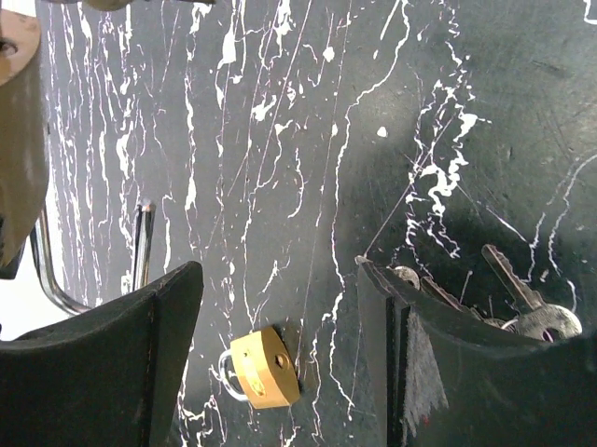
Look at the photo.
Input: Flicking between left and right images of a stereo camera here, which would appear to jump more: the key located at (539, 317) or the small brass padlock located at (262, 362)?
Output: the key
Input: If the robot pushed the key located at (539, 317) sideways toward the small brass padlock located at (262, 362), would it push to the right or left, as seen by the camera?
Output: left
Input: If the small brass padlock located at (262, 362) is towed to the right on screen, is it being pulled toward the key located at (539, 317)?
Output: yes
